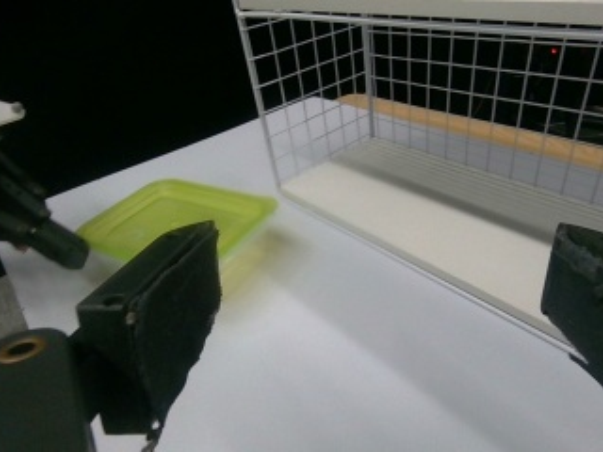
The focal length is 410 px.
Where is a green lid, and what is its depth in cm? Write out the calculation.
Position in the image: (172, 202)
Edge pixels: (85, 222), (268, 215)
Span in the image = √((268 - 85)² + (222 - 215)²) = 183 px
Actual span ≈ 16.1 cm
Distance from the camera = focal length × actual span / span in the image = 410 × 16.1 / 183 = 36.1 cm
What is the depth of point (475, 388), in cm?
25.0
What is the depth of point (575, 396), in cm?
23.9
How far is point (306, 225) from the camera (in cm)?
41.1
